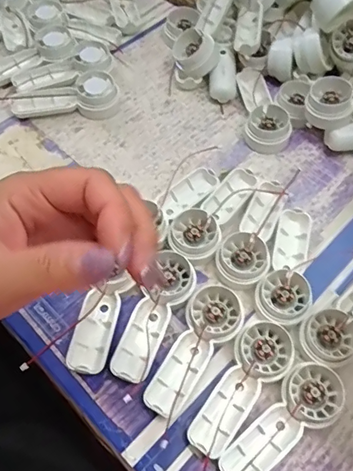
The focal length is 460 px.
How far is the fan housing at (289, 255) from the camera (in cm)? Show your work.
Endpoints: (307, 213), (272, 321)
Actual size ≈ 10.1 cm
Apparent size = √((307 - 272)² + (321 - 213)²) = 114 px
Distance from the camera = focal length × actual size / apparent size = 460 × 10.1 / 114 = 40.8 cm
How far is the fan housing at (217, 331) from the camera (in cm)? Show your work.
Endpoints: (232, 290), (148, 408)
Actual size ≈ 11.7 cm
Apparent size = √((232 - 148)² + (408 - 290)²) = 145 px
Distance from the camera = focal length × actual size / apparent size = 460 × 11.7 / 145 = 37.1 cm
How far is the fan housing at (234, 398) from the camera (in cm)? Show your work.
Endpoints: (282, 326), (193, 446)
Actual size ≈ 11.7 cm
Apparent size = √((282 - 193)² + (446 - 326)²) = 149 px
Distance from the camera = focal length × actual size / apparent size = 460 × 11.7 / 149 = 36.1 cm
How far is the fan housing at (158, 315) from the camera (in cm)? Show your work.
Endpoints: (184, 256), (127, 381)
Actual size ≈ 11.4 cm
Apparent size = √((184 - 127)² + (381 - 256)²) = 137 px
Distance from the camera = focal length × actual size / apparent size = 460 × 11.4 / 137 = 38.3 cm
